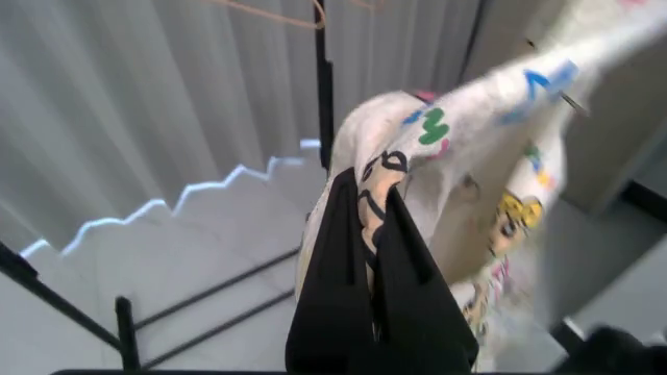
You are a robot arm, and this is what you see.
> Can you tell how far the spot at [109, 130] is from the camera? Report lengths in meters.
1.2 meters
> Checking: how far is the spot at [572, 174] from my camera right now? Report lengths in meters.
1.4 meters
> what is distance of the spot at [340, 90] to the camera
Report lengths in meters.
1.5 meters
